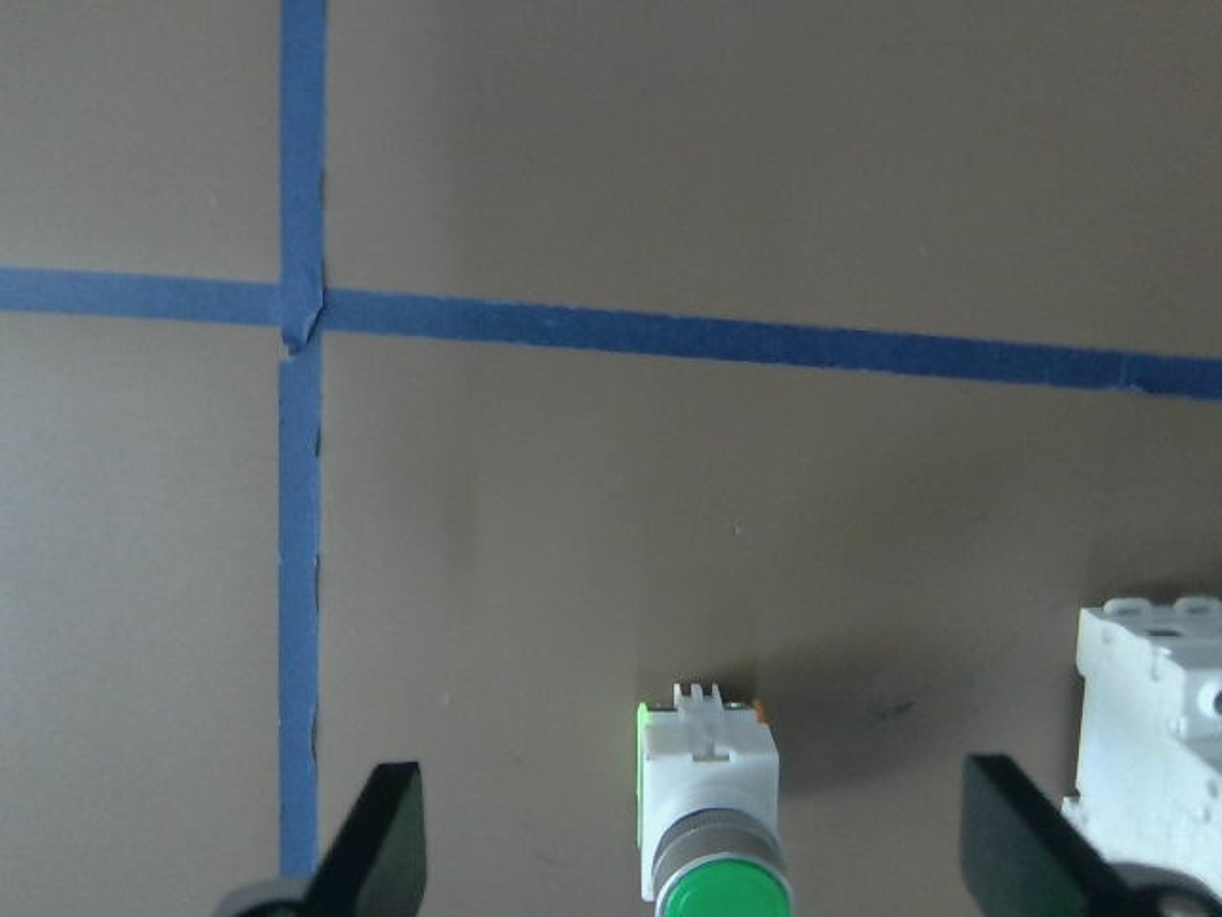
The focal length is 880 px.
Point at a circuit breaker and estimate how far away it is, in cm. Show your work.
Pixel: (1158, 746)
Endpoints: (1141, 597), (1141, 862)
Size in the image = 862 - 597 = 265 px
Real size ≈ 6.1 cm
Depth = focal length · real size / size in the image = 880 · 6.1 / 265 = 20.3 cm
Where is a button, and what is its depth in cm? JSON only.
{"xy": [711, 824], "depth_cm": 17.6}
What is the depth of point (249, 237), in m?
0.200
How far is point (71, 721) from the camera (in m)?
0.222
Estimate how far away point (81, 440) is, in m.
0.208
